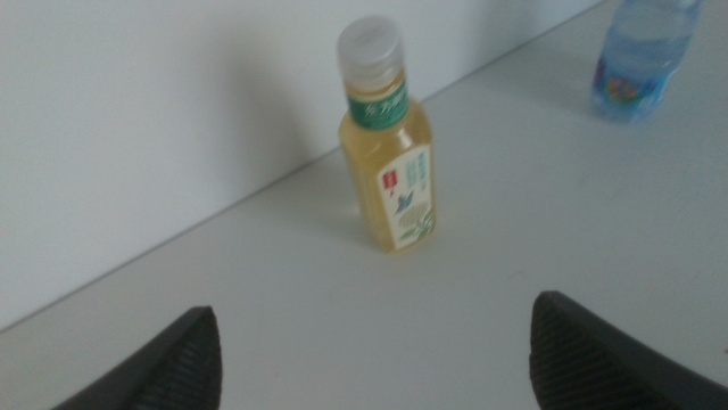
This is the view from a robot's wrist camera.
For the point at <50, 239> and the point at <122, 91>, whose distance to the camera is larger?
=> the point at <50, 239>
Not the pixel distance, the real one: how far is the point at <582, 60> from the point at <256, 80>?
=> 0.346 meters
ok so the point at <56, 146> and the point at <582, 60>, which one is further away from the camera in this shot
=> the point at <582, 60>
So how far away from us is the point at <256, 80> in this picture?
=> 0.427 meters
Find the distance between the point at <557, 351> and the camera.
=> 0.104 meters
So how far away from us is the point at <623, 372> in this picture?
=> 0.081 meters
